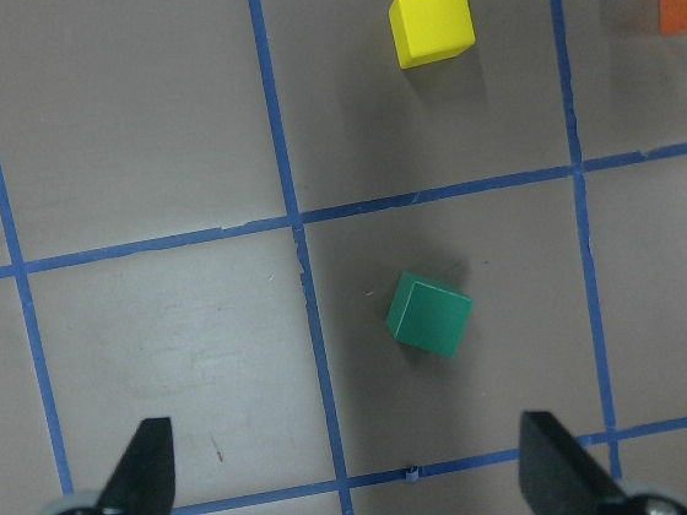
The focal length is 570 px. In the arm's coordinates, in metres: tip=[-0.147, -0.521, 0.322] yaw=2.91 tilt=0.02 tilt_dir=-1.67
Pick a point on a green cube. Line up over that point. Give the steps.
Green cube: pixel (429, 313)
Spot straight below the gripper: (313, 258)
Gap right in the picture ≈ 0.088 m
Gap up in the picture ≈ -0.036 m
Picture right, in the arm's axes = (cos(yaw), sin(yaw)) = (cos(2.91), sin(2.91)) = (-0.973, 0.230)
Picture up, in the arm's axes = (-sin(yaw), cos(yaw)) = (-0.230, -0.973)
Move = gap right × picture right + gap up × picture up = 0.088 × (-0.973, 0.230) + (-0.036) × (-0.230, -0.973) = (-0.077, 0.055) m
New position = tip + move = (-0.147, -0.521) + (-0.077, 0.055) = (-0.224, -0.466) m
Length of the move = √((-0.077)² + 0.055²) = 0.095 m
Lined up before the move (within 0.02 m)? 0.095 ≥ 0.02, so no
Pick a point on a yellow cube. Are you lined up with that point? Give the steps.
Yellow cube: pixel (429, 15)
Spot straight below the gripper: (313, 258)
Gap right in the picture ≈ 0.086 m
Gap up in the picture ≈ 0.188 m
Picture right, in the arm's axes = (cos(yaw), sin(yaw)) = (cos(2.91), sin(2.91)) = (-0.973, 0.230)
Picture up, in the arm's axes = (-sin(yaw), cos(yaw)) = (-0.230, -0.973)
Move = gap right × picture right + gap up × picture up = 0.086 × (-0.973, 0.230) + 0.188 × (-0.230, -0.973) = (-0.127, -0.163) m
New position = tip + move = (-0.147, -0.521) + (-0.127, -0.163) = (-0.274, -0.684) m
Length of the move = √((-0.127)² + (-0.163)²) = 0.207 m
Lined up (within 0.02 m)? 0.207 ≥ 0.02, so no
